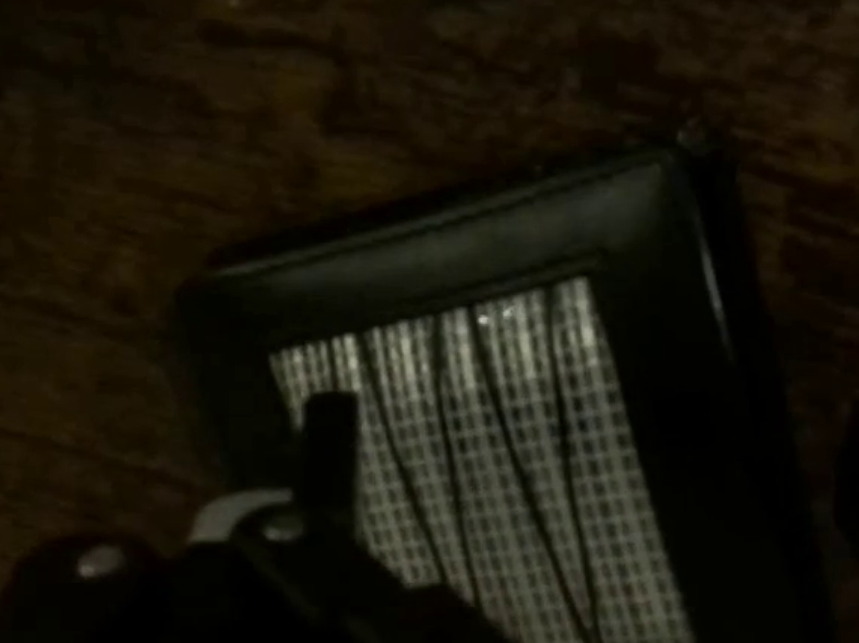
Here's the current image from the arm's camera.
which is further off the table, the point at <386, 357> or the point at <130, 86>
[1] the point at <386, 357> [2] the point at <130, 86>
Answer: [1] the point at <386, 357>
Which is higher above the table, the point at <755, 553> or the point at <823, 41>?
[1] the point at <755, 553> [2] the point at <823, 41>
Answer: [1] the point at <755, 553>
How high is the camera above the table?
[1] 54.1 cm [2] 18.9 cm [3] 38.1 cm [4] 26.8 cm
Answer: [2] 18.9 cm
